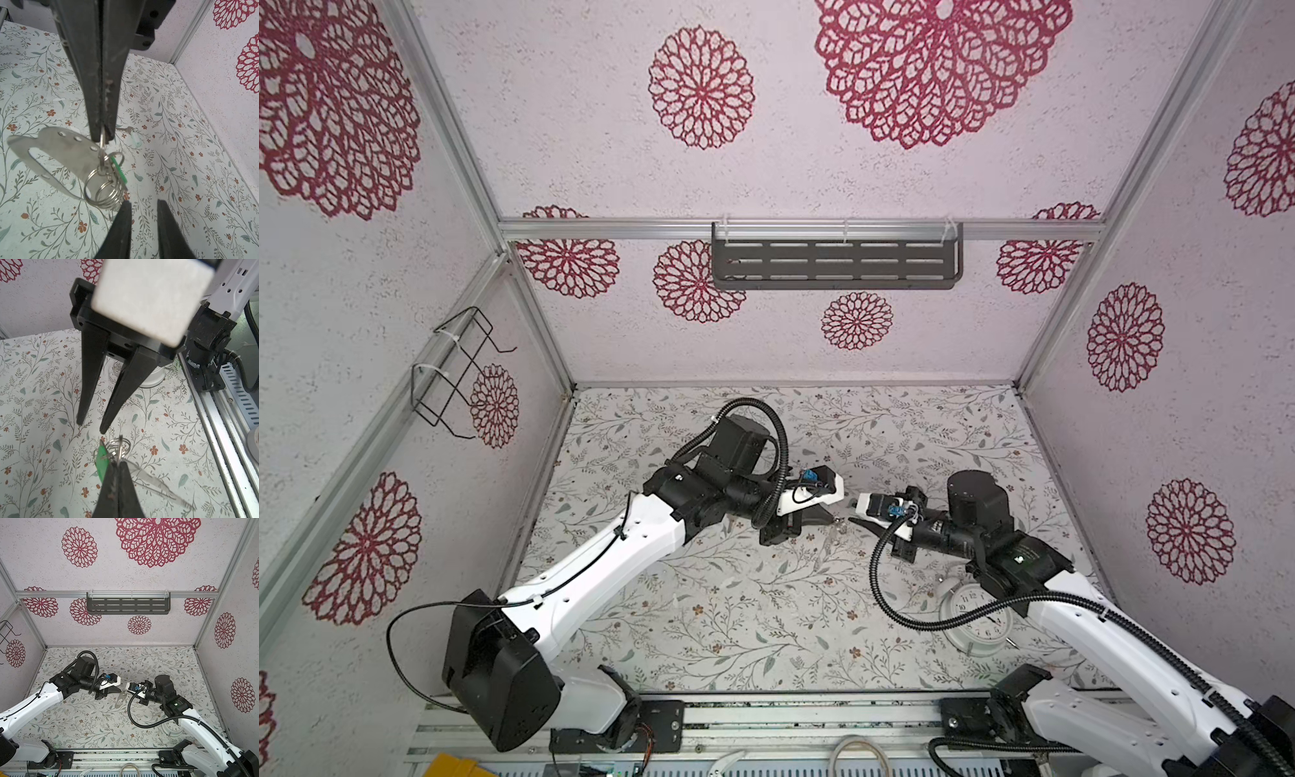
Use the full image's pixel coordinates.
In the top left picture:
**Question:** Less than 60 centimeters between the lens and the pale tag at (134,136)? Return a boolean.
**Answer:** true

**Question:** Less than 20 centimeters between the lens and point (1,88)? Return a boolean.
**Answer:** false

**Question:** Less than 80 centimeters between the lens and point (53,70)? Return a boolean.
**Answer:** true

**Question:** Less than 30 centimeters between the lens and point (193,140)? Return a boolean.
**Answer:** false

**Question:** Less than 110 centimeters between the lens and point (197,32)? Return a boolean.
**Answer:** true

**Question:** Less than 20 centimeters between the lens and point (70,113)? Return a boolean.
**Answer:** false

